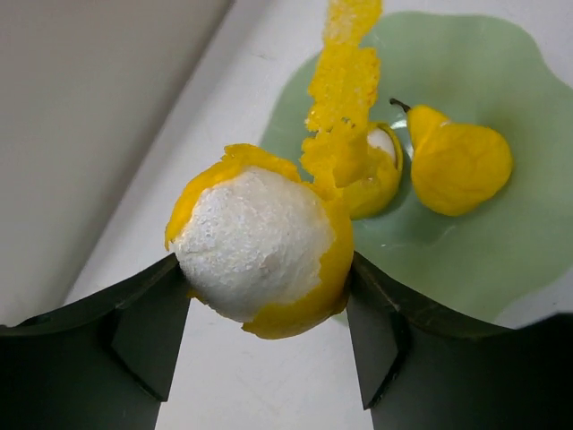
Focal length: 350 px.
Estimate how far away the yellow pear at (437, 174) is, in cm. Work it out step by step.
Physical size: about 6.0 cm
Edge pixels: (426, 206), (455, 123)
Size in the image = sqrt((455 - 426)^2 + (206 - 123)^2) = 88 px
Depth = focal length * physical size / size in the image = 350 * 6.0 / 88 = 23.9 cm
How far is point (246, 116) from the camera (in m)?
0.36
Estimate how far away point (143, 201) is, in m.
0.44
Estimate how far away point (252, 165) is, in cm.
12.6
